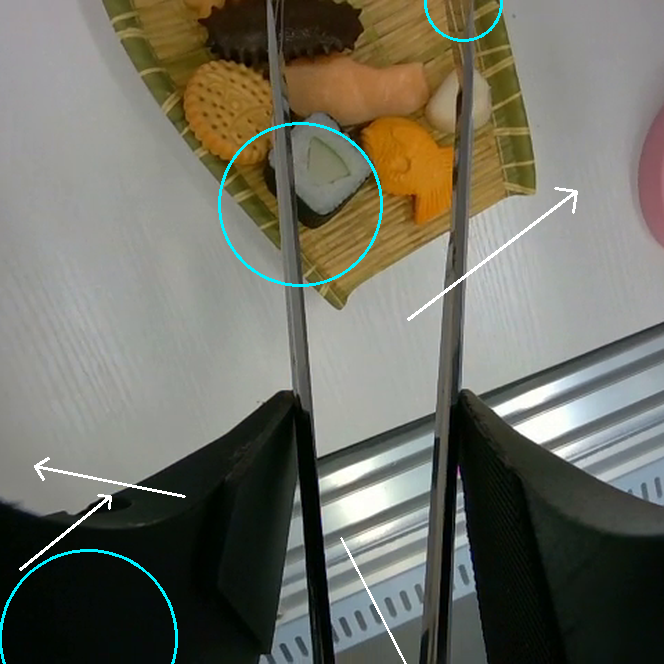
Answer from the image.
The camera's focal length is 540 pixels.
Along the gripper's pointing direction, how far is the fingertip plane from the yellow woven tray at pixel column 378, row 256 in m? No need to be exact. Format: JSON {"answer_m": 0.13}
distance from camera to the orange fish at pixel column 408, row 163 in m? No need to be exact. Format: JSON {"answer_m": 0.27}
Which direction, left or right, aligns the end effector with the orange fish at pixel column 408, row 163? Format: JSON {"answer": "right"}
